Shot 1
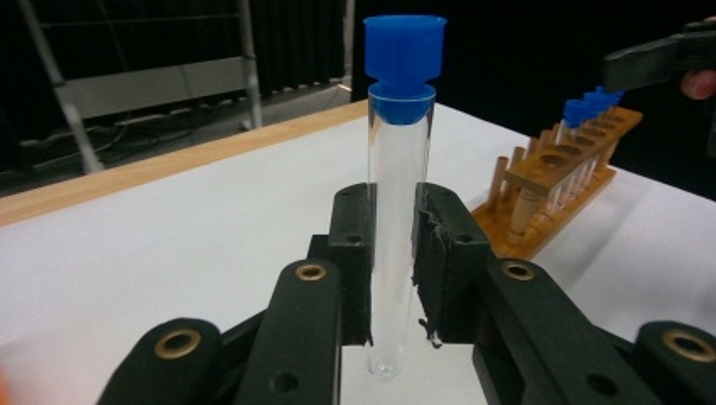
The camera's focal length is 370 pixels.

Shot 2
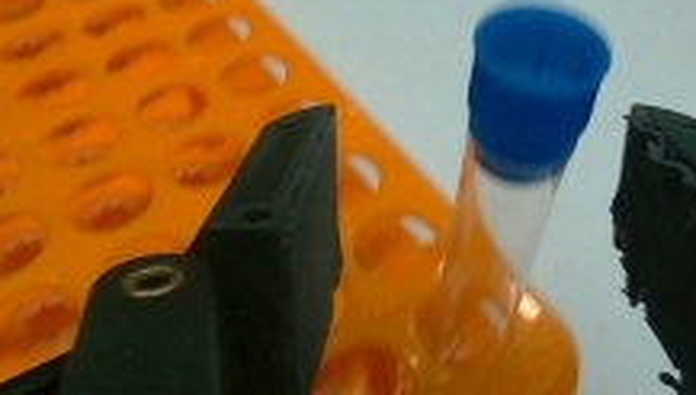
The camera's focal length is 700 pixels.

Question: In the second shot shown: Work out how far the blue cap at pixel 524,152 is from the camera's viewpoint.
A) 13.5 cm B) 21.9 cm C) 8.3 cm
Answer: C) 8.3 cm

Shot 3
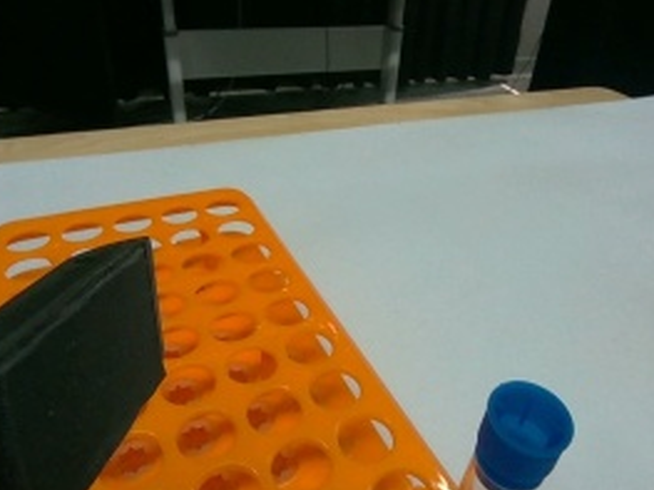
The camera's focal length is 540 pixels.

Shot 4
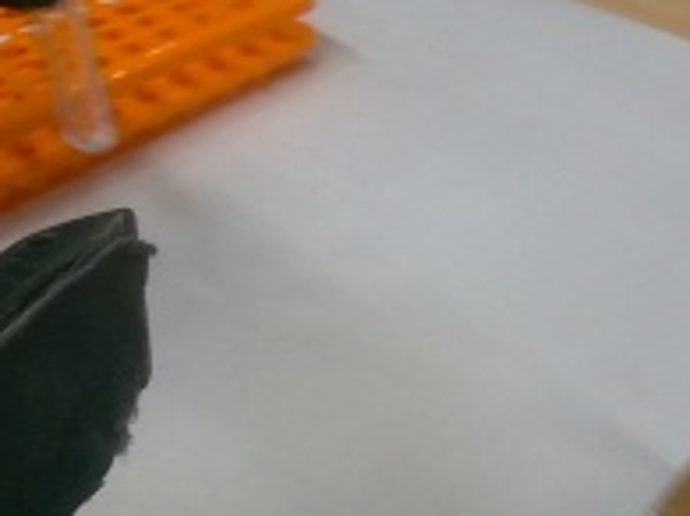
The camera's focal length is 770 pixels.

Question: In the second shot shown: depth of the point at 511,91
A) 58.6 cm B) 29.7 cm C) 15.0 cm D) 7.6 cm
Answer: D) 7.6 cm

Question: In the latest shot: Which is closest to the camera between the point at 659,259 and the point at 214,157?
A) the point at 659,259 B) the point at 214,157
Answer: A) the point at 659,259

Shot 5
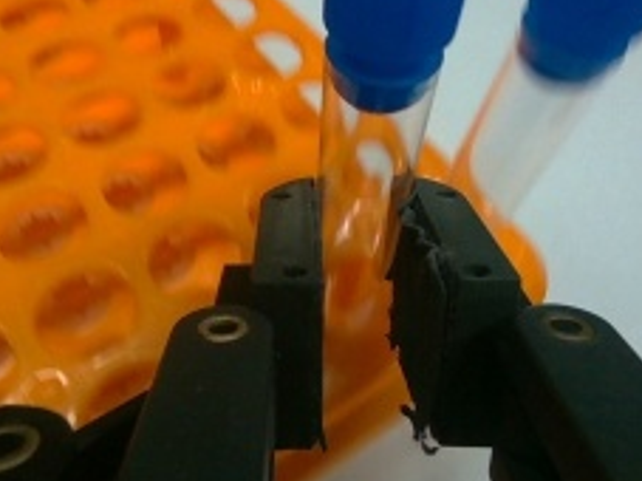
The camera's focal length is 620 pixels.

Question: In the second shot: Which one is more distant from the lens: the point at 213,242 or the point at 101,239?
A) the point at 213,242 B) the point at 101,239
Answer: B) the point at 101,239

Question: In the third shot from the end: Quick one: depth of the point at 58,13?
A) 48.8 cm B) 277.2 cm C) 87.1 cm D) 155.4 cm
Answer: D) 155.4 cm

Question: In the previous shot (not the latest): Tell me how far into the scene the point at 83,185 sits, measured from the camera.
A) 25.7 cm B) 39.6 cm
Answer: B) 39.6 cm

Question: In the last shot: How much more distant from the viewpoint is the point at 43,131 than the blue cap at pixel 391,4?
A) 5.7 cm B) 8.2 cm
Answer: B) 8.2 cm

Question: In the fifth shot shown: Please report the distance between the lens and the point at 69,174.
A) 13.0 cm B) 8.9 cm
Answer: A) 13.0 cm

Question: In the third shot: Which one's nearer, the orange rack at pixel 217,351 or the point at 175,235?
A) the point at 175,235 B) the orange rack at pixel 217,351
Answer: B) the orange rack at pixel 217,351

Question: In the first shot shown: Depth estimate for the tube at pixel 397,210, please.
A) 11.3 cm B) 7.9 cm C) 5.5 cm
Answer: B) 7.9 cm

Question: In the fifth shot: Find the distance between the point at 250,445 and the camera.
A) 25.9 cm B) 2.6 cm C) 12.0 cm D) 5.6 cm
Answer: D) 5.6 cm

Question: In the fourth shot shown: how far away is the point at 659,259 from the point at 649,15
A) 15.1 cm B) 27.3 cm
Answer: B) 27.3 cm

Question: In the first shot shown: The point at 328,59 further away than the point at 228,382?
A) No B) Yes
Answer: B) Yes

